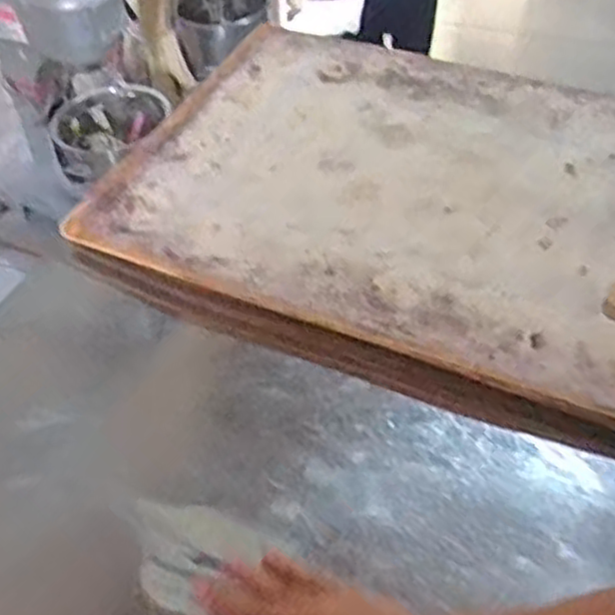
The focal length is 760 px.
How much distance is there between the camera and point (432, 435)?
62.0 centimetres

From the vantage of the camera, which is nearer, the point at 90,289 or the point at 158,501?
the point at 158,501

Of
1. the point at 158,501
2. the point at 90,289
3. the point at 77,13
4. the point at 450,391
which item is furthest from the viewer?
the point at 77,13

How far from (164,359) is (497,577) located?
0.339m

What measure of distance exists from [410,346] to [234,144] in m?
0.330

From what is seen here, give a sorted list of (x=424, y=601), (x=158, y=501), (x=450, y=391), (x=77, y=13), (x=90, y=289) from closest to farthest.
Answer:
1. (x=424, y=601)
2. (x=158, y=501)
3. (x=450, y=391)
4. (x=90, y=289)
5. (x=77, y=13)

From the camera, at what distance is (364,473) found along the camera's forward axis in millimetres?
604

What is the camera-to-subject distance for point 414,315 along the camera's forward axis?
66.2 cm

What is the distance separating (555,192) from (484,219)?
3.39 inches

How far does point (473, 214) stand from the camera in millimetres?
735

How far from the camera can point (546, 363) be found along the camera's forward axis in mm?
622

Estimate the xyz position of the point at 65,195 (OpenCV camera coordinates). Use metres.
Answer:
(-0.629, -0.294, 1.985)

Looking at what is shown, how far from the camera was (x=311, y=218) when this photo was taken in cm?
74.4

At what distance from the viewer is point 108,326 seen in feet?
2.371

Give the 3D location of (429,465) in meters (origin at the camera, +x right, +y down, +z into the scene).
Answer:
(0.097, 0.125, 0.604)

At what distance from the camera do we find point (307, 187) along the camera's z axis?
777 millimetres

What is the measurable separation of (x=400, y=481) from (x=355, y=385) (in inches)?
3.67

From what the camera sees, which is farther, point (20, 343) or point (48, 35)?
point (48, 35)

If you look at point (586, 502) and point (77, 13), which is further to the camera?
point (77, 13)

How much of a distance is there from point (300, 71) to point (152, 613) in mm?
630

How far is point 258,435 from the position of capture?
63.4 cm

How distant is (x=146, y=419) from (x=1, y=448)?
11.6 cm

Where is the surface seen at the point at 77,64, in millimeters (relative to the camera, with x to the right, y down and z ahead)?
(-499, -529, 1640)
